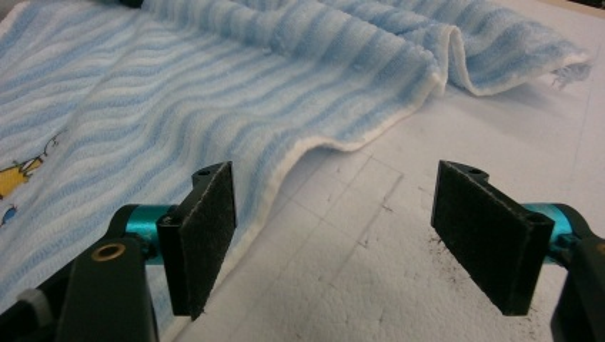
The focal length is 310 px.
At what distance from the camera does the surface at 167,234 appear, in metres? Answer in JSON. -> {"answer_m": 0.067}
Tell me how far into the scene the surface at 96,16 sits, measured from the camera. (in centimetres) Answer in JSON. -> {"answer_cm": 26.0}
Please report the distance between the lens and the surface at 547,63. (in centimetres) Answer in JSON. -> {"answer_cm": 18.1}
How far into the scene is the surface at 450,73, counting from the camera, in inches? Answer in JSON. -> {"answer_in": 8.2}
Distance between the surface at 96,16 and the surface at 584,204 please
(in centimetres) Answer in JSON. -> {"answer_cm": 36.6}
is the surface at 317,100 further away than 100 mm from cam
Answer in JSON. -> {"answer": true}
